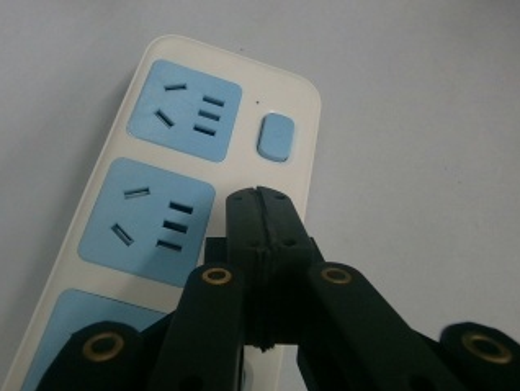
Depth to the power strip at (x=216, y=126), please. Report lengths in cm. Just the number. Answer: 12.4
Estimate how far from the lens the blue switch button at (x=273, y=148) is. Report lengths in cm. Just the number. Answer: 12.4
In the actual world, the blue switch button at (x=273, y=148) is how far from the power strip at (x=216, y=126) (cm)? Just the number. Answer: 2.1
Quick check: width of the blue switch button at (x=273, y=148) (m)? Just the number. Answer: 0.012
